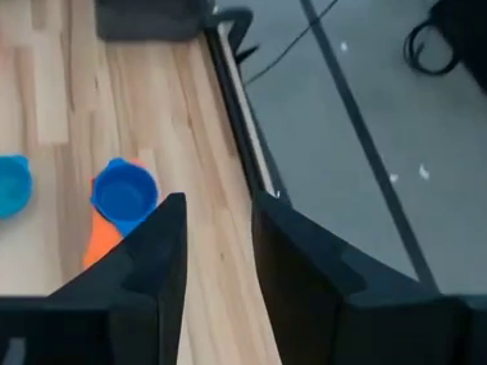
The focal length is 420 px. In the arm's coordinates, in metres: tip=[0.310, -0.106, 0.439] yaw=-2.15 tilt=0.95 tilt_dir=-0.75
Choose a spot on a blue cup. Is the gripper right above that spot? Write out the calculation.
Blue cup: pixel (126, 191)
Where the gripper would land: (100, 355)
Error right in the image ≈ 0.009 m
Error up in the image ≈ 0.184 m
Image right, in the arm's axes = (cos(yaw), sin(yaw)) = (cos(-2.15), sin(-2.15)) = (-0.547, -0.837)
Image up, in the arm's axes = (-sin(yaw), cos(yaw)) = (0.837, -0.547)
Move = error right × image right + error up × image up = 0.009 × (-0.547, -0.837) + 0.184 × (0.837, -0.547) = (0.149, -0.108) m
Target = tip + move = (0.310, -0.106) + (0.149, -0.108) = (0.459, -0.214) m
Distance to move = √(0.149² + (-0.108)²) = 0.184 m
Lined up (within 0.02 m)? 0.184 ≥ 0.02, so no
